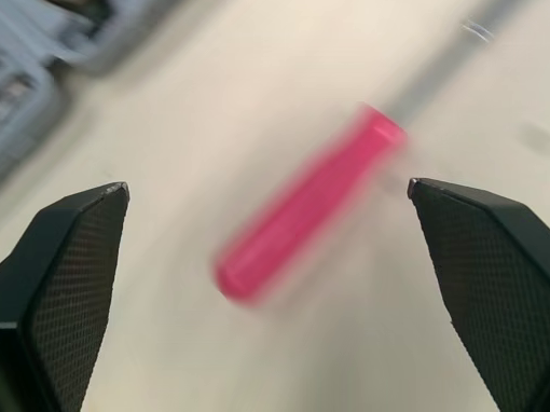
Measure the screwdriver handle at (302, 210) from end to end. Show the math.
Actual size ≈ 8.5 cm
Edges: (222, 291), (391, 122)
Size in the image = √((391 − 222)² + (291 − 122)²) = 239 px
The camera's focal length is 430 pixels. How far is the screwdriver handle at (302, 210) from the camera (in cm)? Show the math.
Depth = focal length × actual size / size in the image = 430 × 8.5 / 239 = 15.3 cm
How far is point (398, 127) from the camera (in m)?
0.153
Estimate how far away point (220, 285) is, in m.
0.147
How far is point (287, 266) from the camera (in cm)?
14.3
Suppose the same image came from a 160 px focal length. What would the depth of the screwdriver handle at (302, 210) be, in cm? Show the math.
Depth = focal length × actual size / size in the image = 160 × 8.5 / 239 = 5.7 cm
